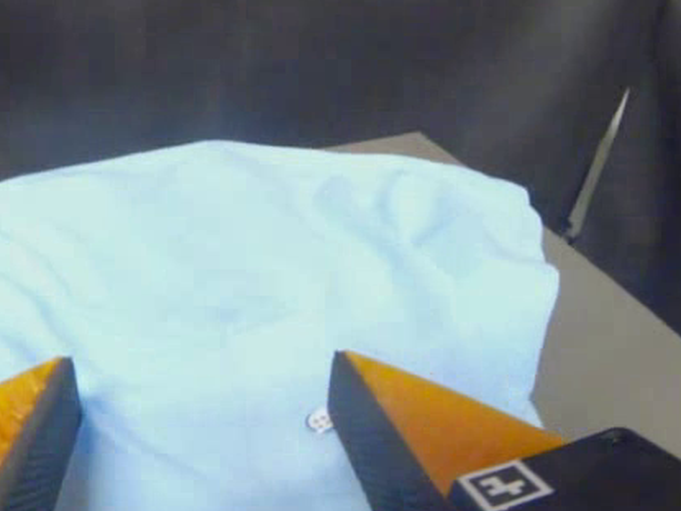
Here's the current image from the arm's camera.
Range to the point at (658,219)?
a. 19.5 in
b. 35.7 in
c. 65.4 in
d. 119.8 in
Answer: b
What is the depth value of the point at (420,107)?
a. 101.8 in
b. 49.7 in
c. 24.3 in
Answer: c
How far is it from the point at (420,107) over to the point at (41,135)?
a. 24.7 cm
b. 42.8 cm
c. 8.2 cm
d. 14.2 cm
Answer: b
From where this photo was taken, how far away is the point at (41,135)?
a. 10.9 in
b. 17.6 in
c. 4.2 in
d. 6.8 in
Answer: b
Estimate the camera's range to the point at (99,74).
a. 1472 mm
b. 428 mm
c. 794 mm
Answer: b
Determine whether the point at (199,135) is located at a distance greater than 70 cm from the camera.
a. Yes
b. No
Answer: b
